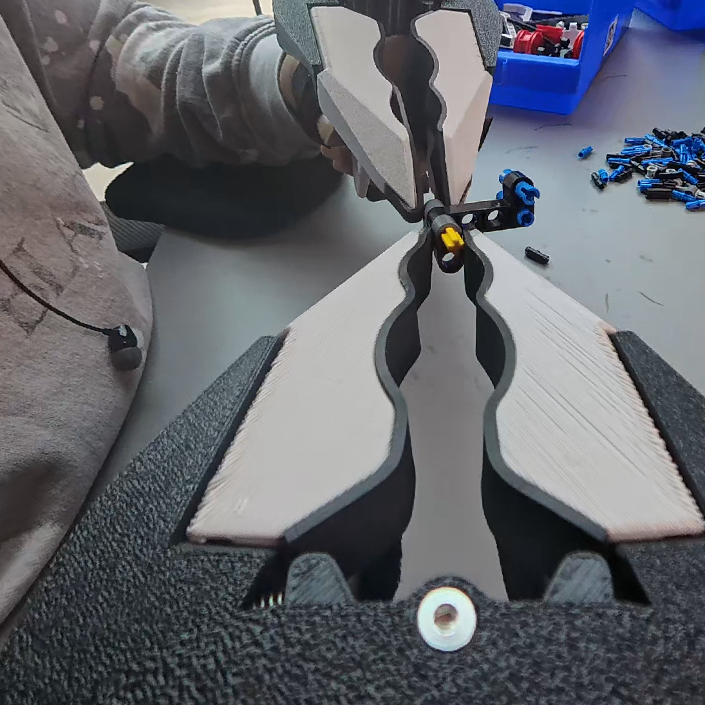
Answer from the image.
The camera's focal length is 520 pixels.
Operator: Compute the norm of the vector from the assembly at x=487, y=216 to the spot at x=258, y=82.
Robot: about 23.7 cm
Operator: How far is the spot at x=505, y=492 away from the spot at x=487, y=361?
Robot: about 4.4 cm
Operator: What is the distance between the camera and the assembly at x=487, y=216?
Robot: about 14.5 cm
